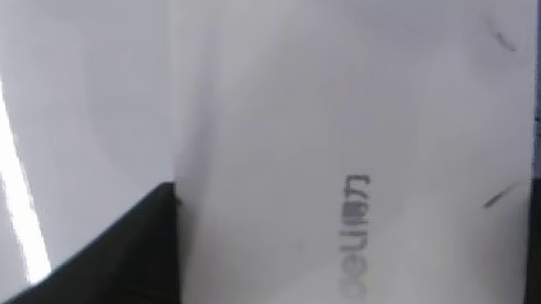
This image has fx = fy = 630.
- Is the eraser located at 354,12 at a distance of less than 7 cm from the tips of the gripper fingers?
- yep
